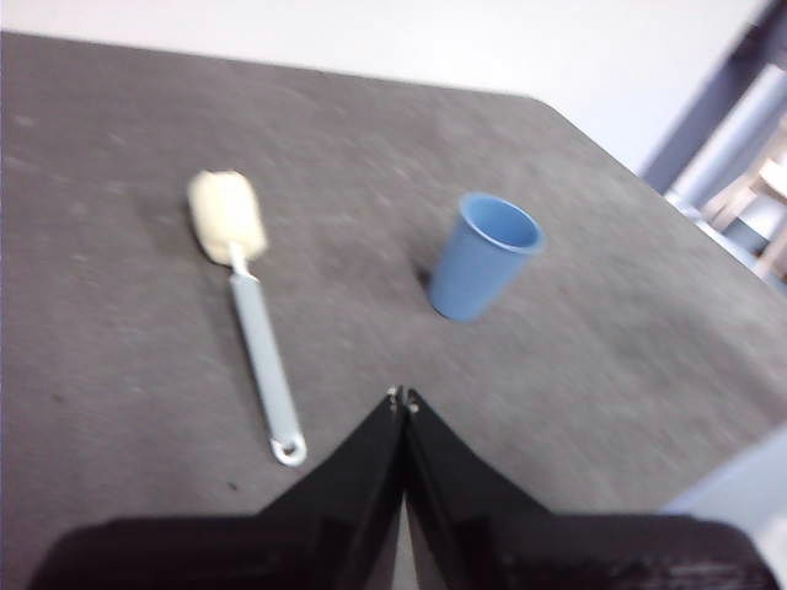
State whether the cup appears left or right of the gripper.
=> right
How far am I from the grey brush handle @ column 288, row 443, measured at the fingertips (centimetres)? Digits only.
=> 26.5
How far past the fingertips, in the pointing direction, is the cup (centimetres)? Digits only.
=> 37.4
